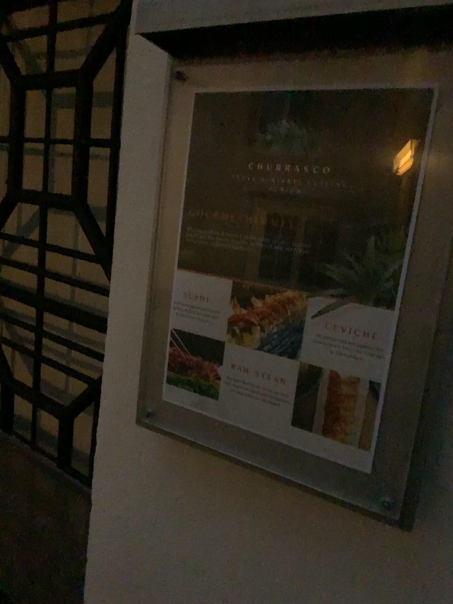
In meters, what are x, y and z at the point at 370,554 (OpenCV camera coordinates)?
(0.18, 0.33, 0.63)

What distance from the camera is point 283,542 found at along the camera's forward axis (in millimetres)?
693

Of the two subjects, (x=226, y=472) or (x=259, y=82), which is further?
(x=226, y=472)

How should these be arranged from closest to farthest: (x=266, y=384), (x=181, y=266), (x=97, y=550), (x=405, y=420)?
(x=405, y=420), (x=266, y=384), (x=181, y=266), (x=97, y=550)

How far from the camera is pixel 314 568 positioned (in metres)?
0.67

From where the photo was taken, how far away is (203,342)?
2.20ft

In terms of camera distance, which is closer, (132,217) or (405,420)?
(405,420)

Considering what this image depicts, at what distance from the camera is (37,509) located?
1.59m

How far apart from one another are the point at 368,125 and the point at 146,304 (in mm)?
395

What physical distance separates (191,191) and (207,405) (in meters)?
0.29

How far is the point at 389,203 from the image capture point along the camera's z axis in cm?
53

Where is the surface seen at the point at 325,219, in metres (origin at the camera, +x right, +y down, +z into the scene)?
(0.11, -0.09, 0.57)

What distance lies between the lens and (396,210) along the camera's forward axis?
53 cm

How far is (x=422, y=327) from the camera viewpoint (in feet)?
1.75

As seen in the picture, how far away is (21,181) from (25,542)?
3.85 feet

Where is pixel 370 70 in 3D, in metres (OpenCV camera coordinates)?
(0.16, -0.24, 0.54)

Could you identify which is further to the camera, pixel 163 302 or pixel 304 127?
pixel 163 302

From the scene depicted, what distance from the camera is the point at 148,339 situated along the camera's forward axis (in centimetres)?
74

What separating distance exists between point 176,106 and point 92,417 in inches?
47.6

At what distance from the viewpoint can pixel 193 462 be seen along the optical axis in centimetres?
75

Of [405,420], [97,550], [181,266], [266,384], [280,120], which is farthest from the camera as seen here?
[97,550]

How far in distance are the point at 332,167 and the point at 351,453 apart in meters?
0.33

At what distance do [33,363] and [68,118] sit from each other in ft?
2.63
